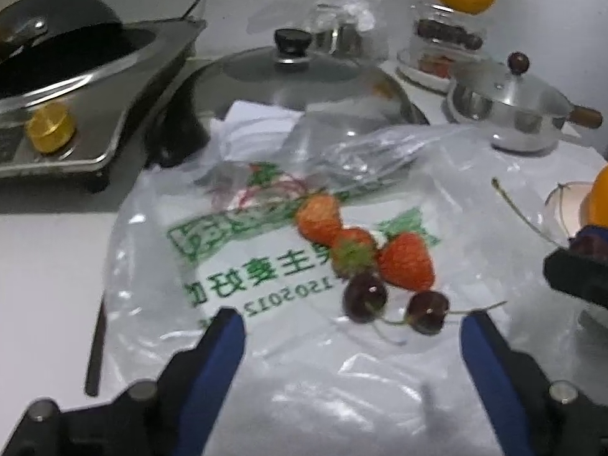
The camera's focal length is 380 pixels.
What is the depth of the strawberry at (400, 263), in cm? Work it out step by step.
True size ≈ 3.4 cm
Opposite edges: (379, 268), (430, 258)
Size in the image = √((430 − 379)² + (268 − 258)²) = 52 px
Distance from the camera = focal length × true size ÷ size in the image = 380 × 3.4 ÷ 52 = 24.8 cm
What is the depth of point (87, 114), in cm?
25.0
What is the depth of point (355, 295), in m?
0.218
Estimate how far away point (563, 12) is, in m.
0.598
